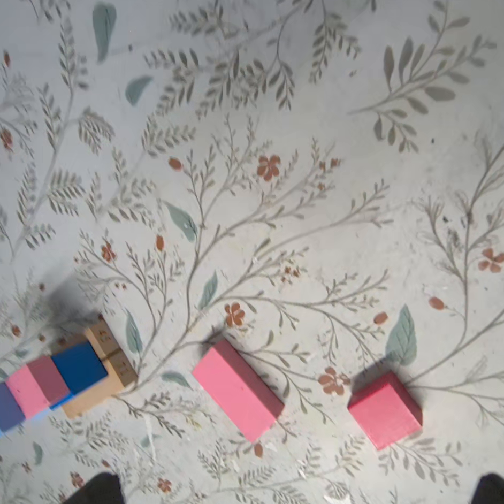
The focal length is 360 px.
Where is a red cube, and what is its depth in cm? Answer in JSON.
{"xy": [386, 412], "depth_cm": 20.1}
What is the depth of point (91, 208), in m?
0.257
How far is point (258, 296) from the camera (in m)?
0.229
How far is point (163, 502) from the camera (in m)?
0.302
